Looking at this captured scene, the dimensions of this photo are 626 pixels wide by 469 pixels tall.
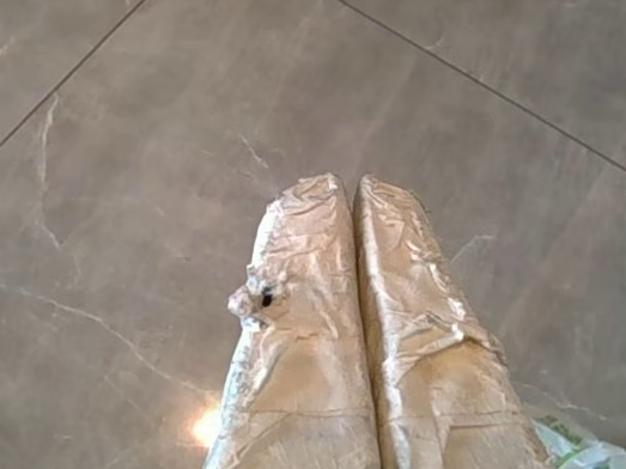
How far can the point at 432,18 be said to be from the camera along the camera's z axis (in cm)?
83.6

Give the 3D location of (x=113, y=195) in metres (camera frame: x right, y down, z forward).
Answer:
(-0.195, -0.037, 0.740)

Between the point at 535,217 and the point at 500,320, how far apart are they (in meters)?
0.111

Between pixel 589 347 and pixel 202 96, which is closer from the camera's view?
pixel 589 347

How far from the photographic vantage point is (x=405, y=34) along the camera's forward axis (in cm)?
82.6

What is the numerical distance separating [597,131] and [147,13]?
0.482 m

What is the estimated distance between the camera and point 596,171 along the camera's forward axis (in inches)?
30.32

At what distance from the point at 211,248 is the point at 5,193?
0.210m

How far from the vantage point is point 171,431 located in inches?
25.82

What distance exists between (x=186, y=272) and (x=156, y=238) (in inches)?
1.77

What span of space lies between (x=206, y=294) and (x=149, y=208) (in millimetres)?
105

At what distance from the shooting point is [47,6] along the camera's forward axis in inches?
32.50

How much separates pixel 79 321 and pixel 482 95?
45.6 cm

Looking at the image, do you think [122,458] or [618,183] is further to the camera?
[618,183]

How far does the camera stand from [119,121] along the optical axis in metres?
0.773

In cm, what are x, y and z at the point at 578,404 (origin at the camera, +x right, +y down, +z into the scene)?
(22.9, 14.8, 67.8)

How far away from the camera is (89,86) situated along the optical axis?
78.7cm

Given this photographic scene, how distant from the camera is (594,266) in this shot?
73.0 centimetres

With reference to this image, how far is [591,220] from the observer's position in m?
0.748

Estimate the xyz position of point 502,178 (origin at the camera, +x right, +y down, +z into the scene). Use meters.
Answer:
(0.182, -0.054, 0.762)
